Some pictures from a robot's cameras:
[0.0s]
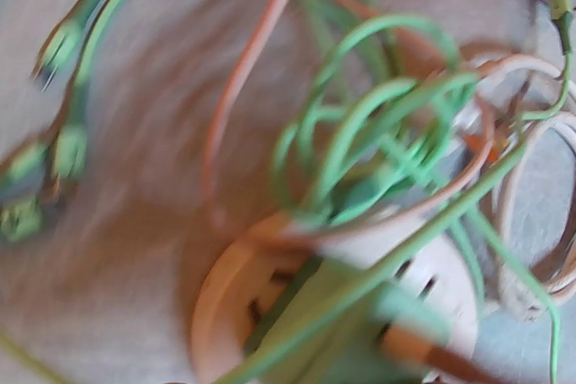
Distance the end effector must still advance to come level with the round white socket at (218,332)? About 1.2 inches.
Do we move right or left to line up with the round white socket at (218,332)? Left.
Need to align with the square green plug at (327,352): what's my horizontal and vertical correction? Right: 0.5 inches, then up: 0.5 inches.
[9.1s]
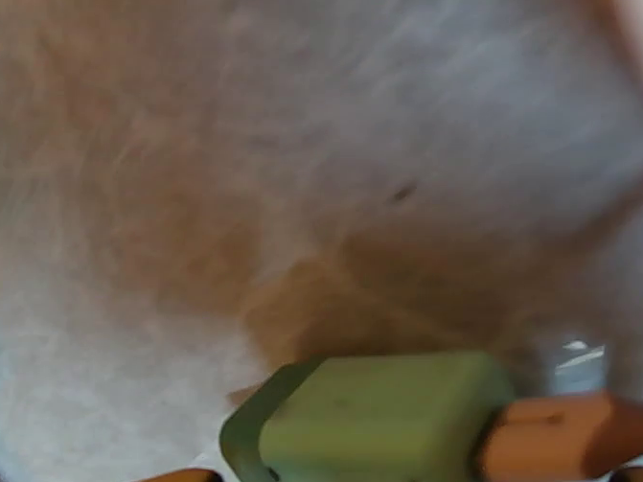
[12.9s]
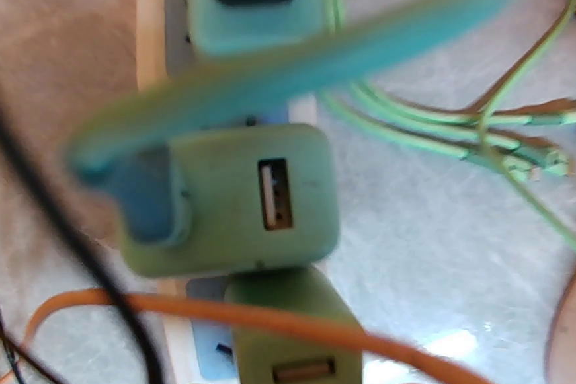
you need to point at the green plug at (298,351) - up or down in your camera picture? Up.
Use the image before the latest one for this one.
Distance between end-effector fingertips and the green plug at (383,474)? About 0.5 inches.
